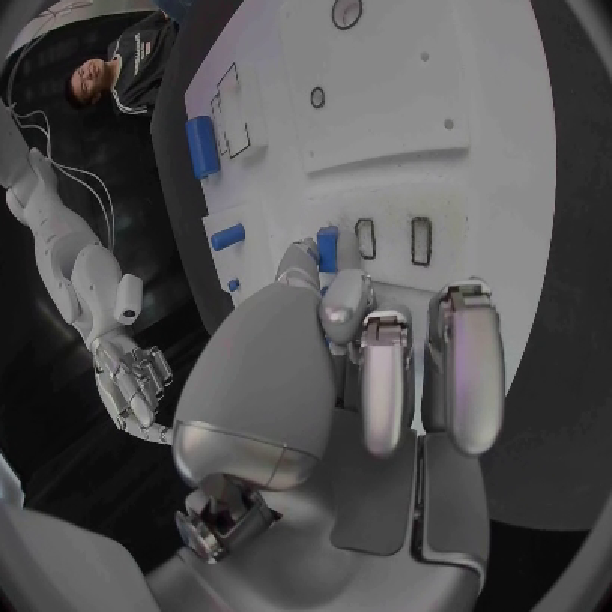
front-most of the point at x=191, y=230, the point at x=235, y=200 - the point at x=235, y=200
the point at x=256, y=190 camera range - 8 in
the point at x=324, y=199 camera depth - 5 in
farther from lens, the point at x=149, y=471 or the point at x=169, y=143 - the point at x=149, y=471
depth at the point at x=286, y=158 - 6 in
